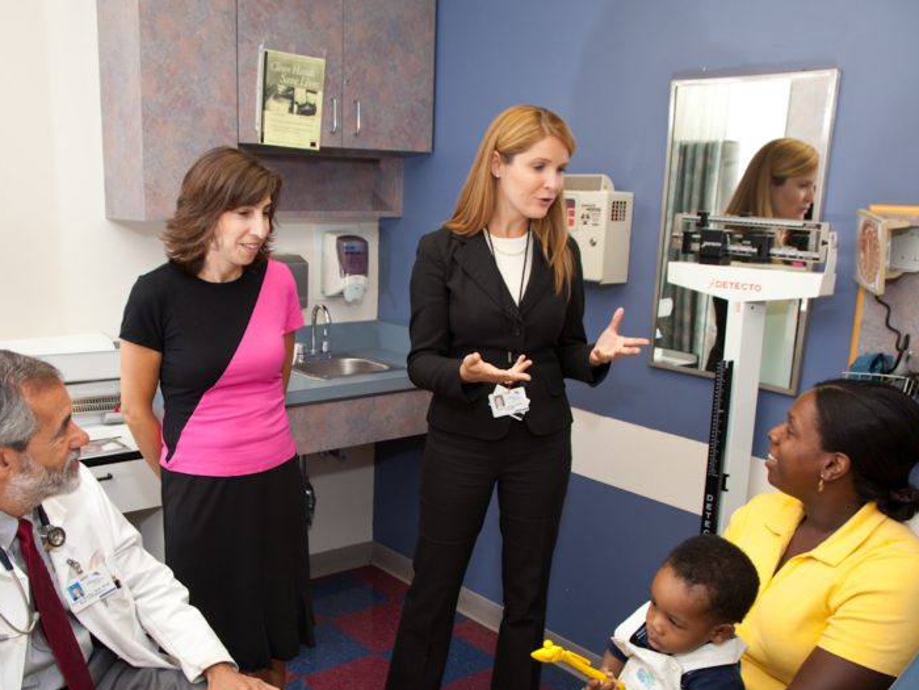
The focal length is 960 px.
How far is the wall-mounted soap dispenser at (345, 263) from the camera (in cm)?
375.2
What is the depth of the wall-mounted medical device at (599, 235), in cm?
286.3
